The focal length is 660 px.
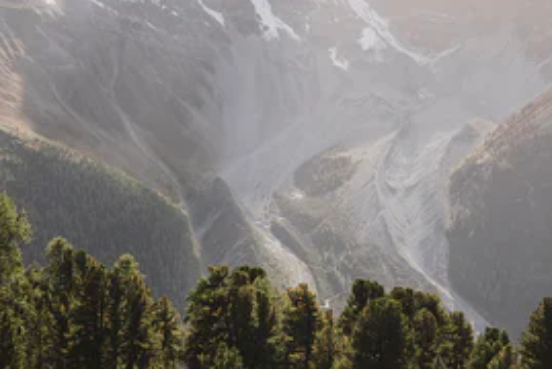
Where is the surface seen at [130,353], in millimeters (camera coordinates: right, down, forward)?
(-12815, 15081, 58549)

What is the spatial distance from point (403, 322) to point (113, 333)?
26686 mm

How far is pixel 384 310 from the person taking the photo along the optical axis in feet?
203

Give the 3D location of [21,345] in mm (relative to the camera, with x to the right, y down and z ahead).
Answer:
(-20780, 13306, 54726)

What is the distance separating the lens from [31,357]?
6131 centimetres

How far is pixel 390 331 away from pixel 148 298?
22868 mm

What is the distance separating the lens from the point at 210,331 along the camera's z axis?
66.1 metres

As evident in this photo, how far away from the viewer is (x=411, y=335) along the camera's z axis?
63.6 m

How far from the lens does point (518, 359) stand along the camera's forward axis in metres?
66.3

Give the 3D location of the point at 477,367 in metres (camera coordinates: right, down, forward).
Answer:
(22.37, 20.38, 71.08)

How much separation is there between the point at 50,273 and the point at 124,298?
11806 mm

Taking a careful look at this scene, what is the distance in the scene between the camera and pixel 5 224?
152 ft

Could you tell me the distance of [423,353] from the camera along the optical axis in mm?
70277

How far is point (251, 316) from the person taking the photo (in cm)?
6532

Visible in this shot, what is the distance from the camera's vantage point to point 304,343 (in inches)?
2770

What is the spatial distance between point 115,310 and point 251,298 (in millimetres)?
13726
